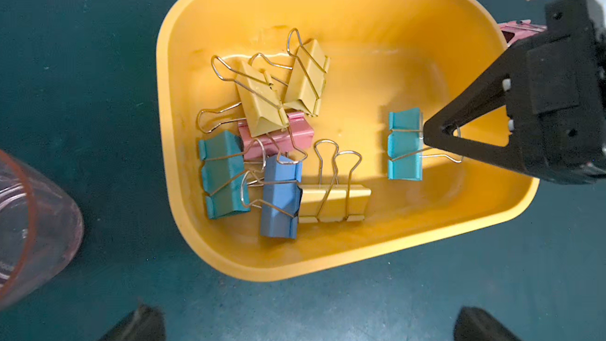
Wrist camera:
### Which side of the teal binder clip near (405,121) would you tap to send it toward the middle of the picture, left or right?
right

### Suppose a hand passes sideways just in front of the lens, blocking the teal binder clip near (405,121) later than the pink binder clip near (275,140). From which side, right or left, did it enter?
left

### If only the blue clip near (223,172) can be moved, which way, left or right, should it go in the camera image to line up with the gripper?
right

